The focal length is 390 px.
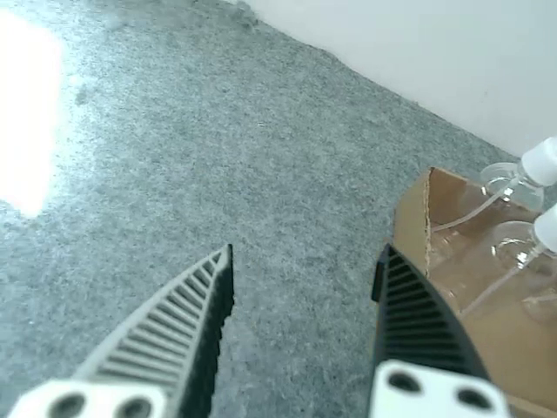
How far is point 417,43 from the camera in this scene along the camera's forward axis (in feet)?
1.58

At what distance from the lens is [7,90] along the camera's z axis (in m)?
0.36

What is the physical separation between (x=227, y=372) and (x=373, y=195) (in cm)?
22.2

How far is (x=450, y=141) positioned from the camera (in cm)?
48.6

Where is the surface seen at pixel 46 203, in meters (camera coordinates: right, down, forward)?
(-0.180, -0.007, 0.306)

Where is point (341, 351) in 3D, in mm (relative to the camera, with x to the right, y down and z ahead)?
(47, 106, 300)

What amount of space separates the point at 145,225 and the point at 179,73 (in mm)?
195

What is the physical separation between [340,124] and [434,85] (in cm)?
16.4

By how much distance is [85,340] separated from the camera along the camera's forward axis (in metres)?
0.26

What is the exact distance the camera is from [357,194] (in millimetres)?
394

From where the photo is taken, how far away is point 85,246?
0.29 meters

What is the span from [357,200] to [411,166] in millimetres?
93

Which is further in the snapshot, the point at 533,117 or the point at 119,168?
the point at 533,117

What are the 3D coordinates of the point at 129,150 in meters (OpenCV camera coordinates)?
(-0.135, -0.055, 0.355)

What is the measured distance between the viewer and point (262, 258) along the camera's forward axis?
32.7cm

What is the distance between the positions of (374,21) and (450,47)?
0.10 metres

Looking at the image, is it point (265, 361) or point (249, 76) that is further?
point (249, 76)

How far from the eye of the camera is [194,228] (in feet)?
1.07

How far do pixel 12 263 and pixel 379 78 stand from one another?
1.494 feet

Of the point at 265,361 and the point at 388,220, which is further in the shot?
the point at 388,220

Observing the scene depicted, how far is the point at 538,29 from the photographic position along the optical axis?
0.42m
